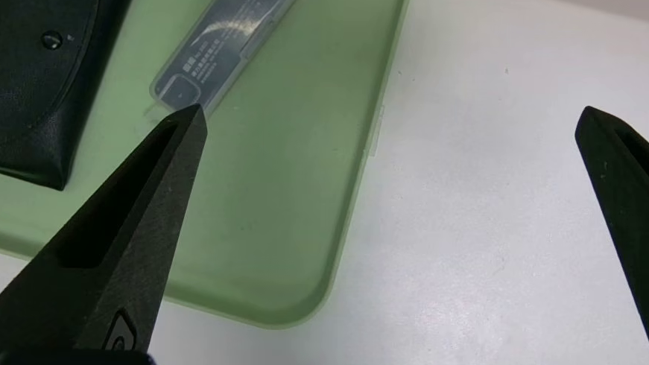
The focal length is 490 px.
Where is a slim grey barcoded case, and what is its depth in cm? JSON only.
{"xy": [239, 14], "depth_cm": 27.3}
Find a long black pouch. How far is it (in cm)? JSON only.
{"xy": [30, 30], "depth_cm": 25.7}
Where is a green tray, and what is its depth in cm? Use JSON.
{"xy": [284, 170], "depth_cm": 28.8}
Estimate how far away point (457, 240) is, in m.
0.28
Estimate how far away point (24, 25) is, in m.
0.26
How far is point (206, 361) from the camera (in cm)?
29.0
